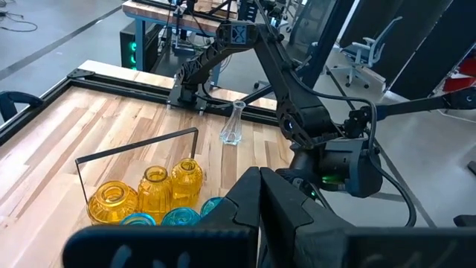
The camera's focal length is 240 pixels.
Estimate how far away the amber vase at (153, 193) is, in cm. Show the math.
Actual size ~ 5.1 cm
Endpoints: (138, 193), (171, 194)
Apparent size = sqrt((171 - 138)**2 + (194 - 193)**2) = 33 px
Depth = focal length * actual size / apparent size = 240 * 5.1 / 33 = 37.1 cm
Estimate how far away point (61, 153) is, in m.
0.558
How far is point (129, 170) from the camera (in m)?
0.569
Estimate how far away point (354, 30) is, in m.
3.960
